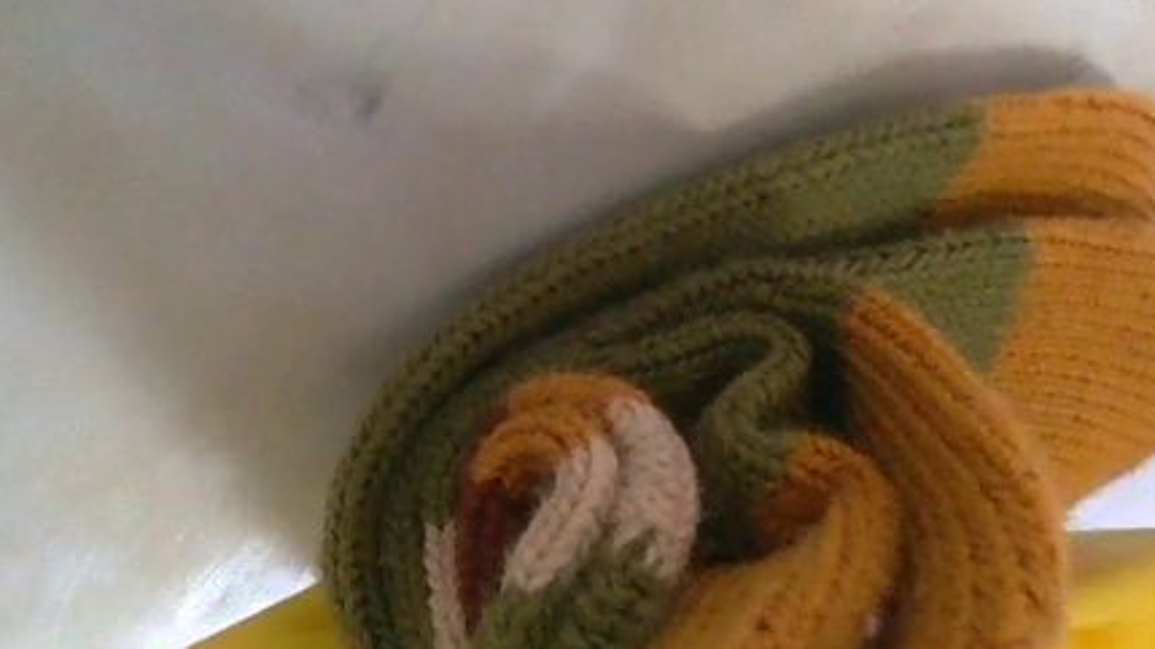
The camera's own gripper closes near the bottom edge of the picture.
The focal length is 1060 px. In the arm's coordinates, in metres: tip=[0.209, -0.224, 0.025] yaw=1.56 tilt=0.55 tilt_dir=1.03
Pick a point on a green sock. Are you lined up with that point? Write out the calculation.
Green sock: pixel (765, 456)
Spot straight below the gripper: (473, 518)
Offset right in the image ≈ 0.013 m
Offset up in the image ≈ 0.027 m
Image right, in the arm's axes = (cos(yaw), sin(yaw)) = (cos(1.56), sin(1.56)) = (0.011, 1.000)
Image up, in the arm's axes = (-sin(yaw), cos(yaw)) = (-1.000, 0.011)
Move = offset right × image right + offset up × image up = 0.013 × (0.011, 1.000) + 0.027 × (-1.000, 0.011) = (-0.027, 0.013) m
Target = tip + move = (0.209, -0.224) + (-0.027, 0.013) = (0.182, -0.211) m
Distance to move = √((-0.027)² + 0.013²) = 0.030 m
Lined up (within 0.02 m)? 0.030 ≥ 0.02, so no
